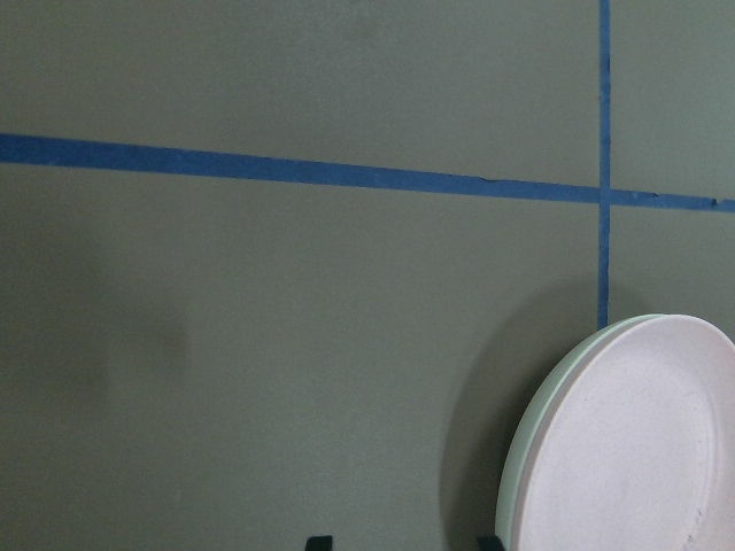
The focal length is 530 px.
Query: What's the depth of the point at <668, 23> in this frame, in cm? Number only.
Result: 36.3
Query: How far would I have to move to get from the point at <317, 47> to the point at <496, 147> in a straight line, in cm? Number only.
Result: 11.1
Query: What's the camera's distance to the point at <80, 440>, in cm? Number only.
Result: 19.9
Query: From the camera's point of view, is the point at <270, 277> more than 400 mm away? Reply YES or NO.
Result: NO.
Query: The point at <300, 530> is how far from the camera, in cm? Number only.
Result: 24.3
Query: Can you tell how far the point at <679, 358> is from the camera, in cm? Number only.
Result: 34.3
